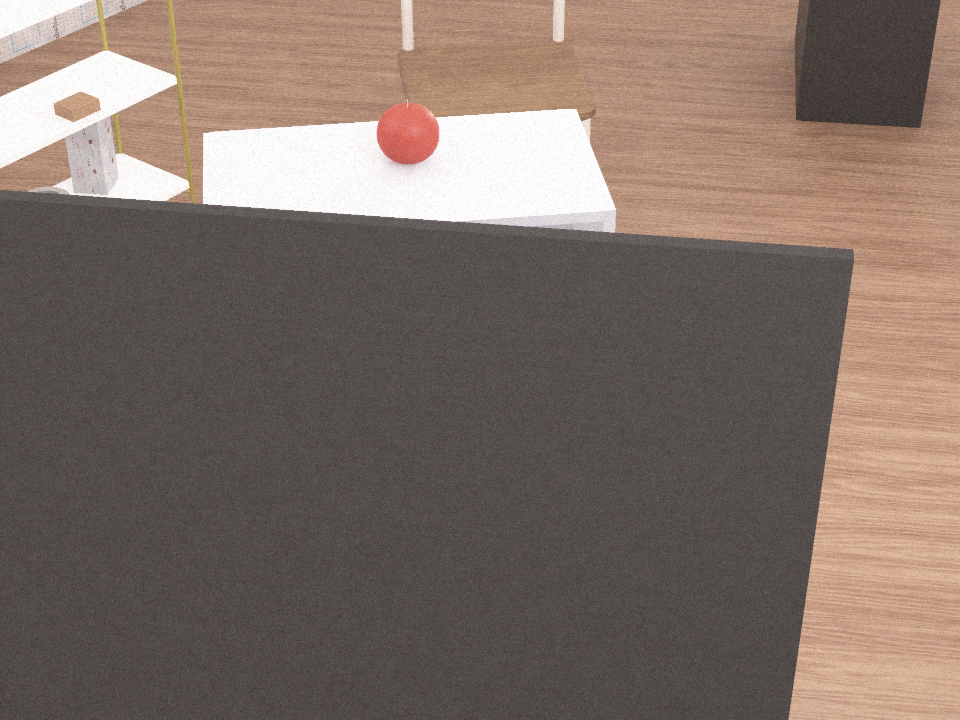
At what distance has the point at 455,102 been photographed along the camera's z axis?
3.955 m

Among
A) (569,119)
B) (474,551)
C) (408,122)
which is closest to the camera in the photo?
(474,551)

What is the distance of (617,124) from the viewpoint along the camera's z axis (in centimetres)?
486.2

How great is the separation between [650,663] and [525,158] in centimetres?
67.5

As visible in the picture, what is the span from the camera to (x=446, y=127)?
2299mm

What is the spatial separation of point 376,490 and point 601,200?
0.475 metres

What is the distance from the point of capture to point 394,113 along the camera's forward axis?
7.130 ft

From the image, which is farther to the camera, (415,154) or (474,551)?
(415,154)

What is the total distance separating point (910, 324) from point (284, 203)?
89.21 inches

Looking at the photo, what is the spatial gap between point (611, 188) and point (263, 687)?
2.598 m

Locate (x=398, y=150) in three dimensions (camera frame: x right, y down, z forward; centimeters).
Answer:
(-10.5, -27.0, 217.2)

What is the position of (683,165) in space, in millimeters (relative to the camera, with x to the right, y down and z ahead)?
(563, -538, 4657)

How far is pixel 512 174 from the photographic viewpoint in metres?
2.189

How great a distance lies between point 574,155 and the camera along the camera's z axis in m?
2.231

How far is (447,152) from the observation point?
2.240 meters

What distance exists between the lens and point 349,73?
515.1 centimetres

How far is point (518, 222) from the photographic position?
82.81 inches

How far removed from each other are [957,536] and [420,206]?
1.713m

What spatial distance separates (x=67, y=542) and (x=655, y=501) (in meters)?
0.739

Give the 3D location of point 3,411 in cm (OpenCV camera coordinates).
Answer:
(-56.4, 6.1, 199.1)

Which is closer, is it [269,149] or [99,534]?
[99,534]

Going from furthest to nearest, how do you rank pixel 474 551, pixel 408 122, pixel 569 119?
1. pixel 569 119
2. pixel 408 122
3. pixel 474 551
